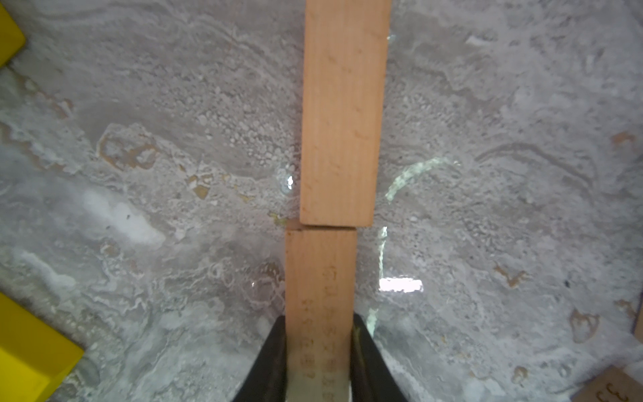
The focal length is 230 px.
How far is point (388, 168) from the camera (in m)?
0.09
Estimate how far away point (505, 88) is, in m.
0.08
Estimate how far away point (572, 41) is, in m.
0.08
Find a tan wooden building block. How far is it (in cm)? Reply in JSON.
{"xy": [320, 271], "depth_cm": 7.7}
